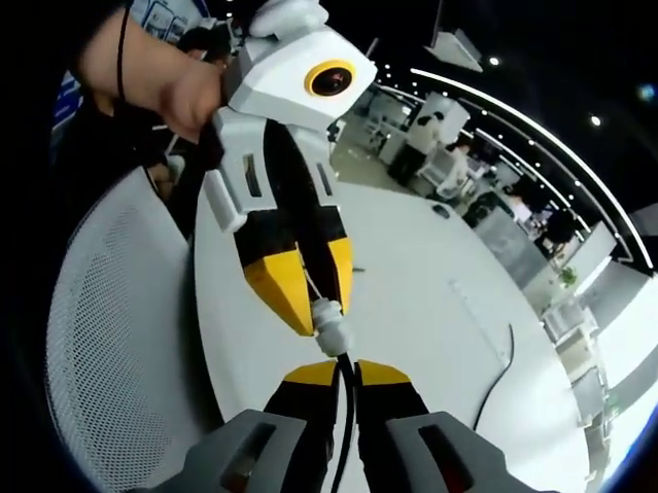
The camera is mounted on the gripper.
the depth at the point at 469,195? Depth: 321.3 cm.
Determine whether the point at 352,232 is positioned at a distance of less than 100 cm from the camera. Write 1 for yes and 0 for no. 1
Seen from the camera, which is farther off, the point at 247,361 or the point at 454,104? The point at 454,104 is deeper.
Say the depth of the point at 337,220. Its depth is about 13.6 cm.
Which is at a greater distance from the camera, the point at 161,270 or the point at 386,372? The point at 161,270 is further.
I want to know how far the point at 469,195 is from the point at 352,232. Roughly 371.7 cm in a straight line.
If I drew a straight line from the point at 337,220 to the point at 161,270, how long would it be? It comes to 26.7 cm.
